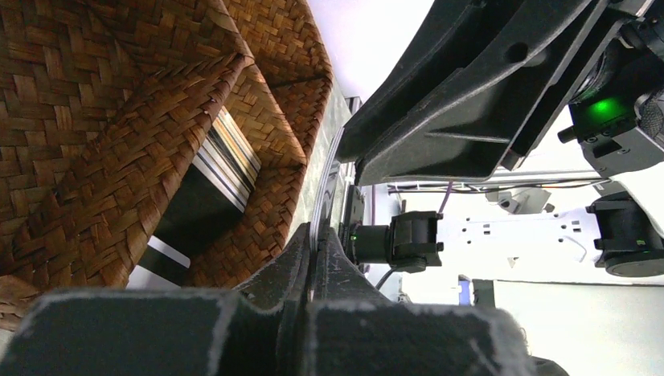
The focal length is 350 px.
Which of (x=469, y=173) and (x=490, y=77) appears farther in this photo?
(x=469, y=173)

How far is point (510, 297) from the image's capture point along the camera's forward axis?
2640mm

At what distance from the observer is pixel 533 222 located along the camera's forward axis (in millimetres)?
452

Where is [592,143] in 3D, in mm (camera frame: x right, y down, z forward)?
(178, -31, 235)

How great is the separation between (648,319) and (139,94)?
318.9 cm

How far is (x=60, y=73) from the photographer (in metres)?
0.17

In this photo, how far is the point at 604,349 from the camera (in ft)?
7.49

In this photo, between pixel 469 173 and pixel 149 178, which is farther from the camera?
pixel 469 173

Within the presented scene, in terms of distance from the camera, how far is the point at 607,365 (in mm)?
2239

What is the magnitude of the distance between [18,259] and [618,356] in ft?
10.19

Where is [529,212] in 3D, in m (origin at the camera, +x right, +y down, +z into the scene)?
(0.471, 0.059, 0.821)

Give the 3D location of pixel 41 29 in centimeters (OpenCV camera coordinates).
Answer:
(-14.2, -7.7, 16.8)

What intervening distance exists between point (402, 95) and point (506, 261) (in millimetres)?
394

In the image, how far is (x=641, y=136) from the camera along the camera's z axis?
21.8 cm

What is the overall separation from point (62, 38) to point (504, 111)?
0.22 meters

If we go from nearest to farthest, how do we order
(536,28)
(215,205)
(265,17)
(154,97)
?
1. (536,28)
2. (154,97)
3. (215,205)
4. (265,17)

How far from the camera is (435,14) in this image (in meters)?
0.16

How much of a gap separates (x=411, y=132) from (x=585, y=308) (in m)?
3.03

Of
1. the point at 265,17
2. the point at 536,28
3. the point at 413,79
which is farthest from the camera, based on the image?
the point at 265,17

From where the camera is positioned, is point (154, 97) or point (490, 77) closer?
point (490, 77)

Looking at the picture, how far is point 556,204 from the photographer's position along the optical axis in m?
0.79

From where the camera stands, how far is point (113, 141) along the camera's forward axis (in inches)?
7.09

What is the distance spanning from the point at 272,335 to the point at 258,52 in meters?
0.32
